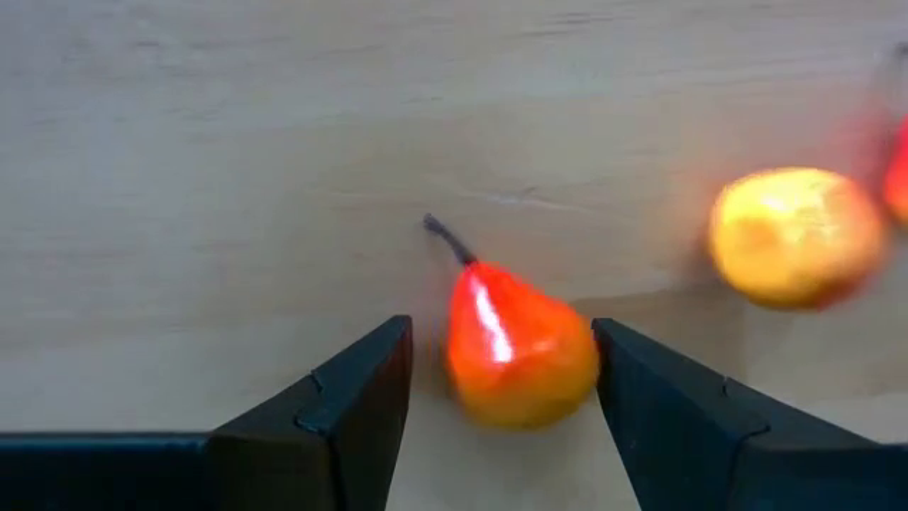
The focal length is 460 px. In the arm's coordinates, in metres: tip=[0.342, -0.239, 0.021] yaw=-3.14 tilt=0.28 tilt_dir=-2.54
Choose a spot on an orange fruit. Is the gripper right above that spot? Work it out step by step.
Orange fruit: pixel (795, 236)
Where the gripper would land: (499, 339)
Offset right in the image ≈ 0.053 m
Offset up in the image ≈ 0.026 m
Image right, in the arm's axes = (cos(yaw), sin(yaw)) = (cos(-3.14), sin(-3.14)) = (-1.000, -0.002)
Image up, in the arm's axes = (-sin(yaw), cos(yaw)) = (0.002, -1.000)
Move = offset right · image right + offset up · image up = 0.053 · (-1.000, -0.002) + 0.026 · (0.002, -1.000) = (-0.053, -0.026) m
New position = tip + move = (0.342, -0.239) + (-0.053, -0.026) = (0.289, -0.265) m
Length of the move = √((-0.053)² + (-0.026)²) = 0.059 m
Lined up (within 0.02 m)? 0.059 ≥ 0.02, so no
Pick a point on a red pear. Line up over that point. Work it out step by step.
Red pear: pixel (518, 348)
Where the gripper would land: (499, 339)
Offset right in the image ≈ -0.003 m
Offset up in the image ≈ 0.005 m
Image right, in the arm's axes = (cos(yaw), sin(yaw)) = (cos(-3.14), sin(-3.14)) = (-1.000, -0.002)
Image up, in the arm's axes = (-sin(yaw), cos(yaw)) = (0.002, -1.000)
Move = offset right · image right + offset up · image up = -0.003 · (-1.000, -0.002) + 0.005 · (0.002, -1.000) = (0.003, -0.005) m
New position = tip + move = (0.342, -0.239) + (0.003, -0.005) = (0.345, -0.244) m
Length of the move = √(0.003² + (-0.005)²) = 0.006 m
Lined up already (within 0.02 m)? 0.006 < 0.02, so yes
